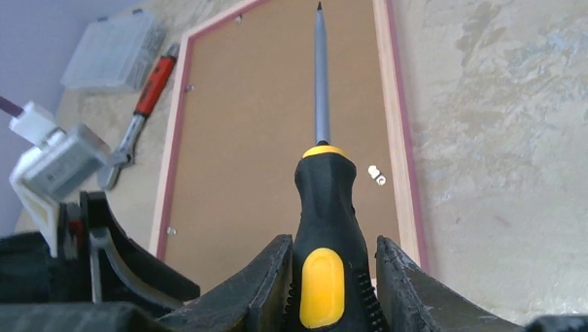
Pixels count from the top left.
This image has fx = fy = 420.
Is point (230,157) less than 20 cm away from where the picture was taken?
No

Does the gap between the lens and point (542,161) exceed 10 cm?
Yes

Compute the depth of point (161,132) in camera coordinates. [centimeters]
Its depth is about 64.7 cm.

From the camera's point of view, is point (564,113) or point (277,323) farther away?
I'd go with point (564,113).

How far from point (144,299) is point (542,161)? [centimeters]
~31.1 cm

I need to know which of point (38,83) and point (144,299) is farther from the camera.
Point (38,83) is further.

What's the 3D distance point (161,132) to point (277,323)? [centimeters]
My estimate is 59.5 cm.

